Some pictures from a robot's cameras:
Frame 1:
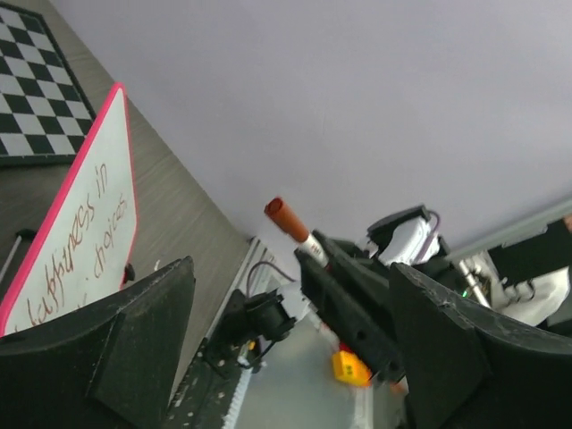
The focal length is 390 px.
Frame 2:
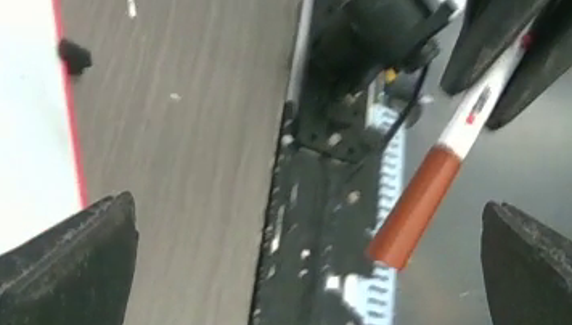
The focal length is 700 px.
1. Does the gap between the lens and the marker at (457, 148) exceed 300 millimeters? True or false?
false
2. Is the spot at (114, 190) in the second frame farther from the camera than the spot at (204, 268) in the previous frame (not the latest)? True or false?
false
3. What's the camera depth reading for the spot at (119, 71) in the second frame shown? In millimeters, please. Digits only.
567
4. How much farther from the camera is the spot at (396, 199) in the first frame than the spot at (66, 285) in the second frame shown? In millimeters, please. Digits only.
790
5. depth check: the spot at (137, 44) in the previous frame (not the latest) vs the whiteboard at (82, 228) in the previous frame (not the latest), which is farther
spot at (137, 44) in the previous frame (not the latest)
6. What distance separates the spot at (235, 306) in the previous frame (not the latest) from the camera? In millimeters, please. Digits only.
823
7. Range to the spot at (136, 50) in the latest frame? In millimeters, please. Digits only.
580
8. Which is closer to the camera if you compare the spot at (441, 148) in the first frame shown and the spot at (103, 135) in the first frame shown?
spot at (103, 135) in the first frame shown
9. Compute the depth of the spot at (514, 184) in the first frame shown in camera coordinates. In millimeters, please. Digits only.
842
